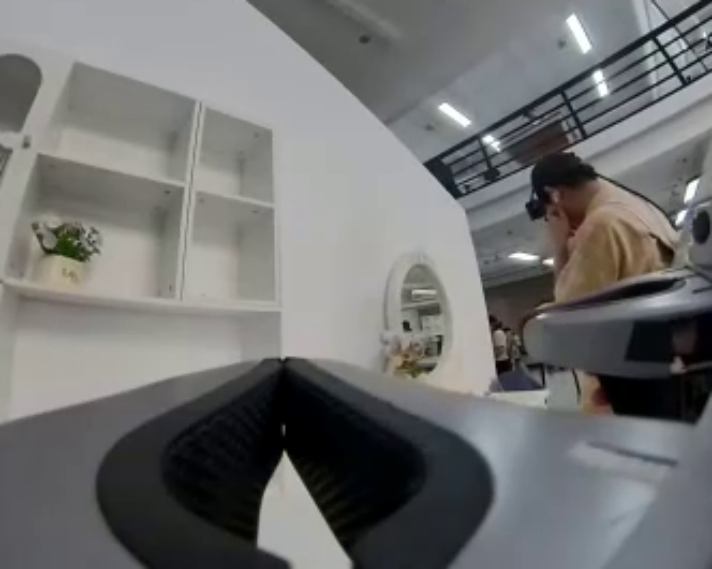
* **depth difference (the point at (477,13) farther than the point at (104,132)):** 347.8 centimetres
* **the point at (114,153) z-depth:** 80.0 centimetres
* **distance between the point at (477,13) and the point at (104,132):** 607.1 centimetres
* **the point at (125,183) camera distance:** 67.9 centimetres
